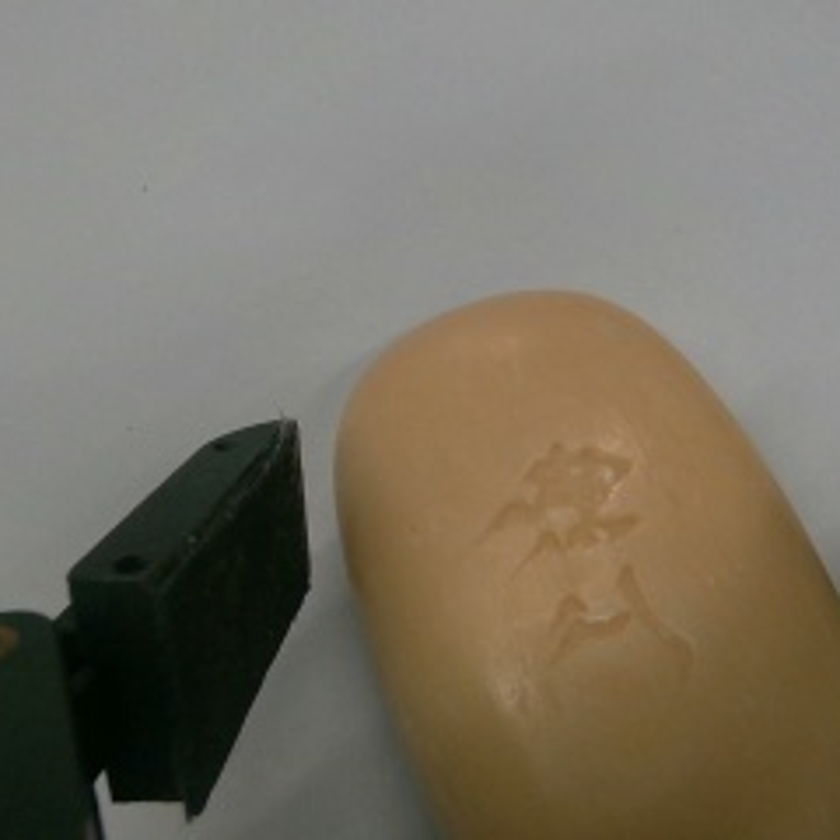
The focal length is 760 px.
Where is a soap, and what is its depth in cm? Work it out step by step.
Position in the image: (610, 586)
Endpoints: (381, 670), (799, 530)
Size in the image = √((799 - 381)² + (670 - 530)²) = 441 px
Actual size ≈ 5.0 cm
Distance = focal length × actual size / size in the image = 760 × 5.0 / 441 = 8.6 cm
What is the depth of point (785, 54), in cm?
16.2
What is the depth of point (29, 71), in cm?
16.5
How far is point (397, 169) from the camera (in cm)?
15.1
